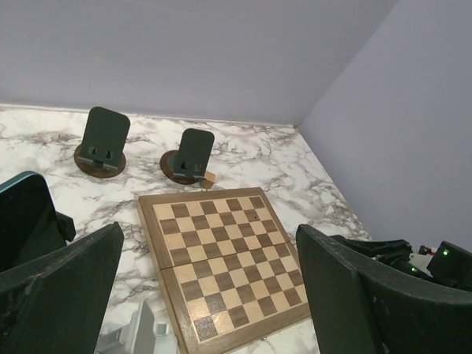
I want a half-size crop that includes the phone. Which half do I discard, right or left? right
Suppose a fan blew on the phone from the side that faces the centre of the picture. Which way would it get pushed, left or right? left
